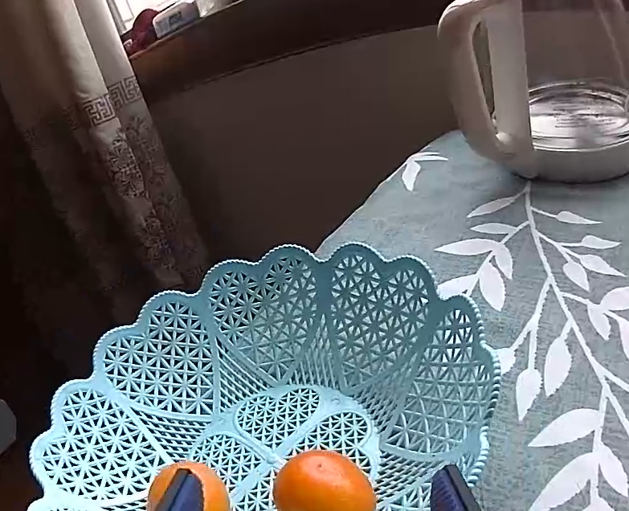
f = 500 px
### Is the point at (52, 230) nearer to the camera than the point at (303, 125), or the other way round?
The point at (303, 125)

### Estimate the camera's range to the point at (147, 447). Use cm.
24.0 cm

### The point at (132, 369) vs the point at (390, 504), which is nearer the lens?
The point at (390, 504)

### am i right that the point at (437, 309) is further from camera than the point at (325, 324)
No

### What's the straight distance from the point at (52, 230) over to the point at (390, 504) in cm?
123.7 cm

